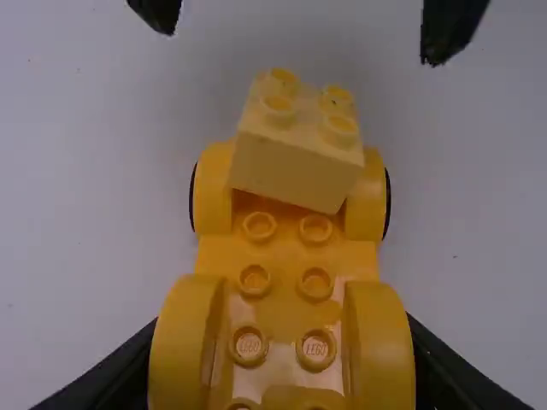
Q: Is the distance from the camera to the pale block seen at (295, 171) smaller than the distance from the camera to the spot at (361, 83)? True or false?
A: true
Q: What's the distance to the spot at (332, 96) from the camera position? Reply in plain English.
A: Its depth is about 9.7cm.
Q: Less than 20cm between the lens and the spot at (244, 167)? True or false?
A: true
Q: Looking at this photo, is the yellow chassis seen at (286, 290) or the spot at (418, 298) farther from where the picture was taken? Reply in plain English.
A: the spot at (418, 298)
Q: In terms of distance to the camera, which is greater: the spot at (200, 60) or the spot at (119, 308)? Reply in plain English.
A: The spot at (200, 60).
